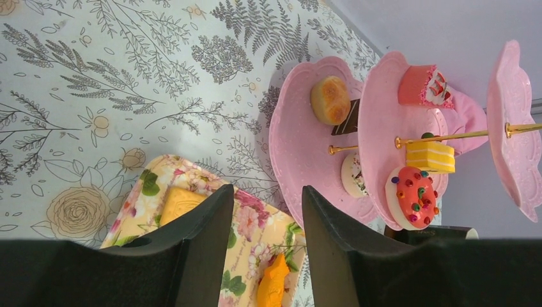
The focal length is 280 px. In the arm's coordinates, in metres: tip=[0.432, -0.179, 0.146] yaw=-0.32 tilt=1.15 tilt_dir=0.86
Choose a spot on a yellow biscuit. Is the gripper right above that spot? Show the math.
Yellow biscuit: pixel (179, 203)
Going straight down, the gripper lands at: (178, 192)
Offset right in the image ≈ 0.001 m
Offset up in the image ≈ -0.010 m
Image right, in the arm's axes = (cos(yaw), sin(yaw)) = (cos(-0.32), sin(-0.32)) = (0.949, -0.315)
Image up, in the arm's axes = (-sin(yaw), cos(yaw)) = (0.315, 0.949)
Move = offset right * image right + offset up * image up = 0.001 * (0.949, -0.315) + (-0.010) * (0.315, 0.949) = (-0.002, -0.010) m
New position = tip + move = (0.432, -0.179) + (-0.002, -0.010) = (0.430, -0.189) m
Length of the move = sqrt((-0.002)^2 + (-0.010)^2) = 0.010 m
Lined up (within 0.02 m)? 0.010 < 0.02, so yes
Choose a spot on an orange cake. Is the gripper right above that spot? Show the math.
Orange cake: pixel (275, 288)
Going straight down, the gripper lands at: (178, 192)
Offset right in the image ≈ 0.108 m
Offset up in the image ≈ -0.102 m
Image right, in the arm's axes = (cos(yaw), sin(yaw)) = (cos(-0.32), sin(-0.32)) = (0.949, -0.315)
Image up, in the arm's axes = (-sin(yaw), cos(yaw)) = (0.315, 0.949)
Move = offset right * image right + offset up * image up = 0.108 * (0.949, -0.315) + (-0.102) * (0.315, 0.949) = (0.070, -0.131) m
New position = tip + move = (0.432, -0.179) + (0.070, -0.131) = (0.502, -0.310) m
Length of the move = sqrt(0.070^2 + (-0.131)^2) = 0.149 m
Lined up (within 0.02 m)? 0.149 >= 0.02, so no
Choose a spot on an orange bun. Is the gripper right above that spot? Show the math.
Orange bun: pixel (330, 100)
Going straight down, the gripper lands at: (178, 192)
Offset right in the image ≈ 0.183 m
Offset up in the image ≈ 0.119 m
Image right, in the arm's axes = (cos(yaw), sin(yaw)) = (cos(-0.32), sin(-0.32)) = (0.949, -0.315)
Image up, in the arm's axes = (-sin(yaw), cos(yaw)) = (0.315, 0.949)
Move = offset right * image right + offset up * image up = 0.183 * (0.949, -0.315) + 0.119 * (0.315, 0.949) = (0.211, 0.055) m
New position = tip + move = (0.432, -0.179) + (0.211, 0.055) = (0.643, -0.124) m
Length of the move = sqrt(0.211^2 + 0.055^2) = 0.218 m
Lined up (within 0.02 m)? 0.218 >= 0.02, so no
